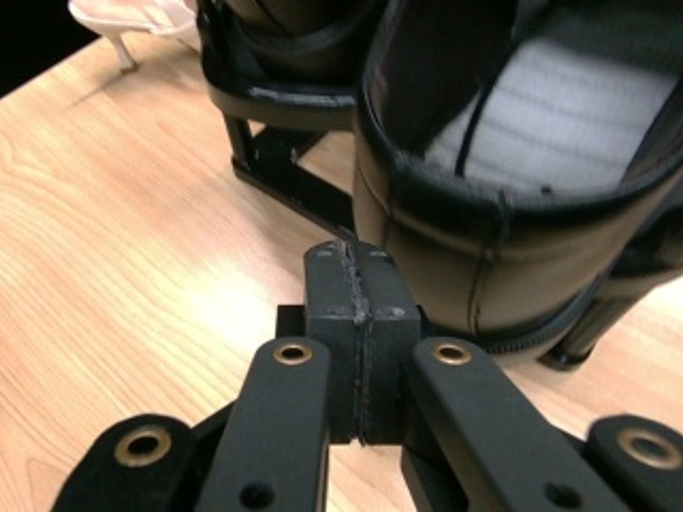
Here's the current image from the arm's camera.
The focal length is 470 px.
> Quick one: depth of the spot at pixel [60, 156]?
376 mm
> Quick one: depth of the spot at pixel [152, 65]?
439 mm
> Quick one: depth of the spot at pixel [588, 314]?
228 mm
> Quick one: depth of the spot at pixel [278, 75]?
235 mm
